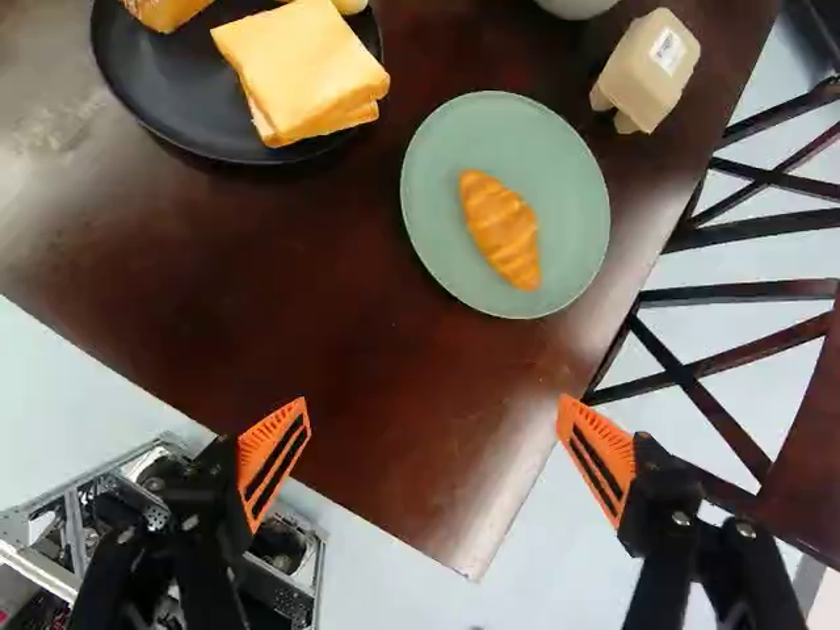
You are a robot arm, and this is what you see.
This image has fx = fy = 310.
Is a small cleared corner of the counter enough for the golden-brown croissant if it's enough for the round pale-green plate at (440, 218)?
yes
Which would be easier to squeeze onto a nearly full shelf, the golden-brown croissant or the round pale-green plate at (440, 218)?
the golden-brown croissant
